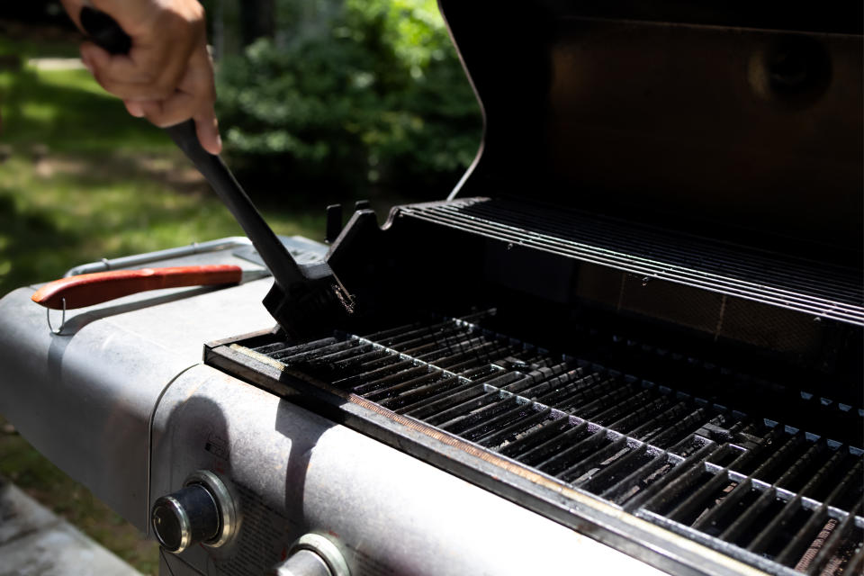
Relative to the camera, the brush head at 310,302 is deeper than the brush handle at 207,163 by 7.0 inches.
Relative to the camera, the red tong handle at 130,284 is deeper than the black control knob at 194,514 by 11.5 inches.
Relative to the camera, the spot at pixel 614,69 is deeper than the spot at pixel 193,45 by 21.1 inches.
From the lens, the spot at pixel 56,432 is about 45.0 inches away.
